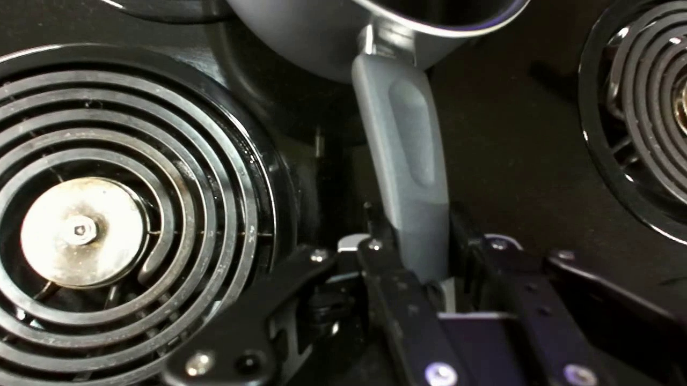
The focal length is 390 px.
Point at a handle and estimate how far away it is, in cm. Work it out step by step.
Position in the image: (389, 83)
Edge pixels: (384, 56), (440, 279)
Apparent size = √((440 - 384)² + (279 - 56)²) = 230 px
Physical size ≈ 9.6 cm
Depth = focal length × physical size / apparent size = 390 × 9.6 / 230 = 16.3 cm
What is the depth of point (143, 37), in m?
0.255
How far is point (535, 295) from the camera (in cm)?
9.6
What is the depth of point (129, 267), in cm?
22.4
